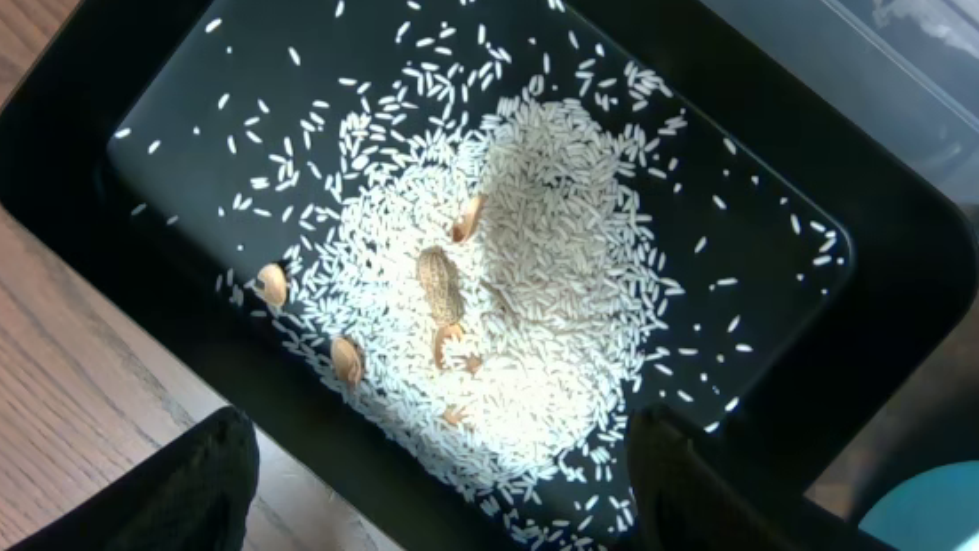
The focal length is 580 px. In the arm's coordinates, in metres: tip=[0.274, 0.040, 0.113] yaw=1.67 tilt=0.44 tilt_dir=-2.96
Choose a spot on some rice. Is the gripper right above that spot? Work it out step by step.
Rice: pixel (548, 267)
Going straight down, the gripper lands at: (444, 323)
Offset right in the picture ≈ 0.037 m
Offset up in the picture ≈ 0.020 m
Picture right, in the arm's axes = (cos(yaw), sin(yaw)) = (cos(1.67), sin(1.67)) = (-0.099, 0.995)
Picture up, in the arm's axes = (-sin(yaw), cos(yaw)) = (-0.995, -0.099)
Move = offset right × picture right + offset up × picture up = 0.037 × (-0.099, 0.995) + 0.020 × (-0.995, -0.099) = (-0.024, 0.035) m
Target = tip + move = (0.274, 0.040) + (-0.024, 0.035) = (0.250, 0.075) m
Length of the move = √((-0.024)² + 0.035²) = 0.042 m
Lined up (within 0.02 m)? 0.042 ≥ 0.02, so no
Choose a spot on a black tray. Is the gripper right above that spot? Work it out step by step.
Black tray: pixel (61, 123)
Going straight down, the gripper lands at: (444, 323)
Offset right in the picture ≈ -0.136 m
Offset up in the picture ≈ 0.070 m
Picture right, in the arm's axes = (cos(yaw), sin(yaw)) = (cos(1.67), sin(1.67)) = (-0.099, 0.995)
Picture up, in the arm's axes = (-sin(yaw), cos(yaw)) = (-0.995, -0.099)
Move = offset right × picture right + offset up × picture up = -0.136 × (-0.099, 0.995) + 0.070 × (-0.995, -0.099) = (-0.056, -0.142) m
Target = tip + move = (0.274, 0.040) + (-0.056, -0.142) = (0.218, -0.102) m
Length of the move = √((-0.056)² + (-0.142)²) = 0.153 m
Lined up (within 0.02 m)? 0.153 ≥ 0.02, so no
